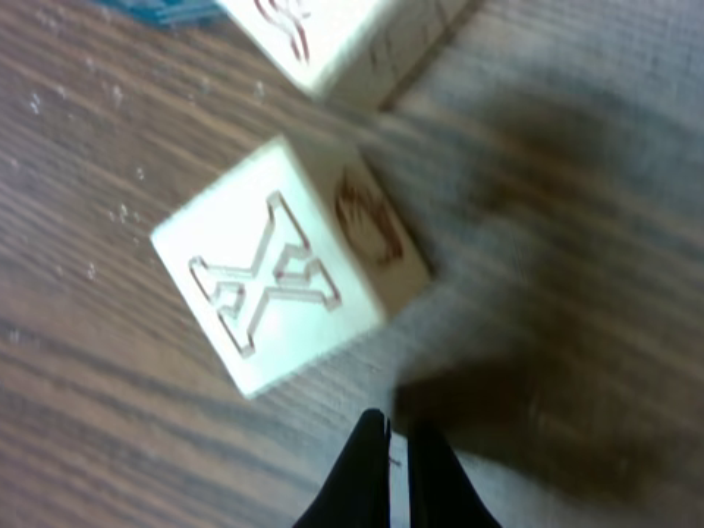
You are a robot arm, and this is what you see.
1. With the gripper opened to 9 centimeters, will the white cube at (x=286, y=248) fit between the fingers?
yes
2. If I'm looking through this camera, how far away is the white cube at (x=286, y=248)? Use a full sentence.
The range from the camera to the white cube at (x=286, y=248) is 6.9 centimeters.
